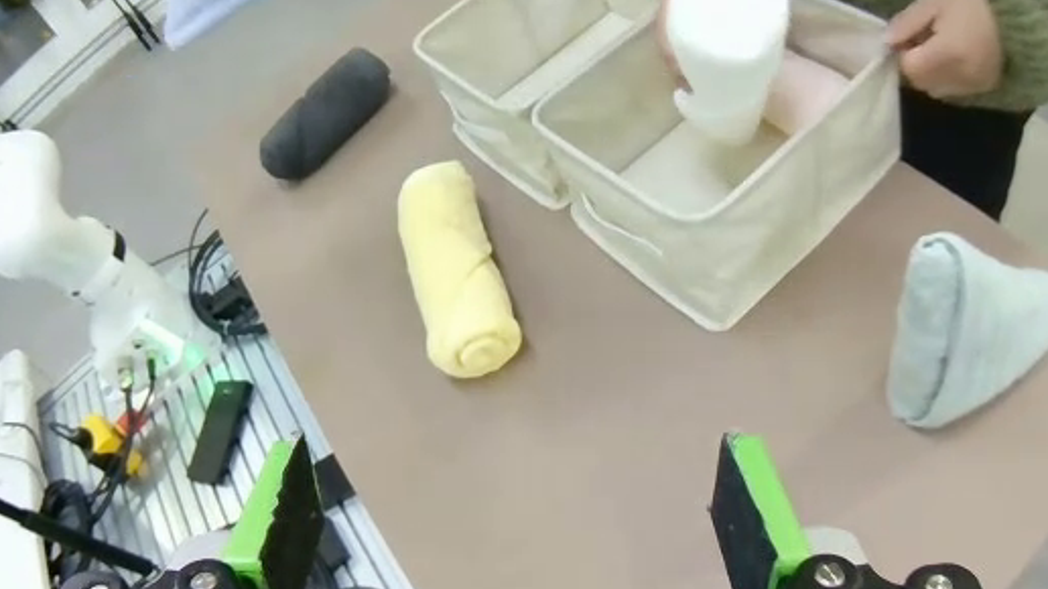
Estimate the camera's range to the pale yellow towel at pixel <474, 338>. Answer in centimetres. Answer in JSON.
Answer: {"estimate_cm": 62.6}
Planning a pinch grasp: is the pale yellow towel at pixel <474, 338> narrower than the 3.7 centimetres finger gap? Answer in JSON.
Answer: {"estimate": false}
